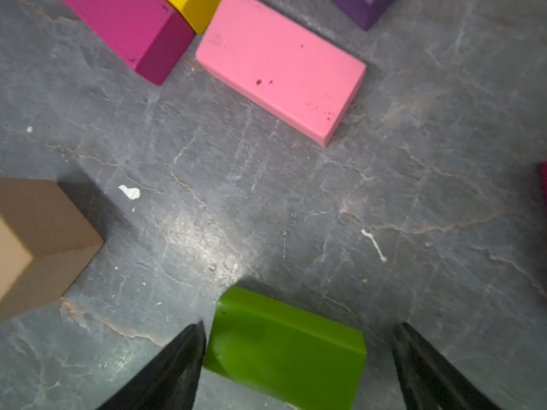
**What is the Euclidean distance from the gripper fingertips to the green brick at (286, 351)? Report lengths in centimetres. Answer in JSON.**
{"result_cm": 0.9}

